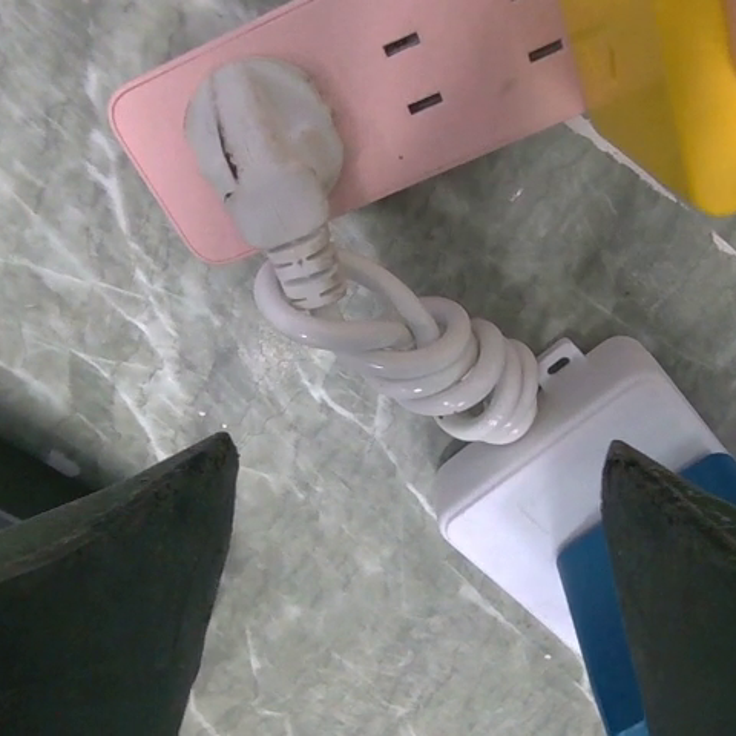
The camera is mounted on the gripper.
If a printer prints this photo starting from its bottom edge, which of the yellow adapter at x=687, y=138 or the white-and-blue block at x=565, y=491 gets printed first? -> The white-and-blue block.
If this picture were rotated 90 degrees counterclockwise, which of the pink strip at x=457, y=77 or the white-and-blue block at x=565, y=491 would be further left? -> The pink strip.
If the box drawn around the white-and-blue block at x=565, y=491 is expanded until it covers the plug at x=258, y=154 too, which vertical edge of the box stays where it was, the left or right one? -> Right.
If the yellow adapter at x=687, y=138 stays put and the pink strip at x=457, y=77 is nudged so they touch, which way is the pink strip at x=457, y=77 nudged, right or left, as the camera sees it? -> Right.
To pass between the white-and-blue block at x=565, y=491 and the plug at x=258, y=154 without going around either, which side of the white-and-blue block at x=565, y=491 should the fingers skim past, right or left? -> Left.
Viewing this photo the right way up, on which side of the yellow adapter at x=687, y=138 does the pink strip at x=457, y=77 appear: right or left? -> Left.
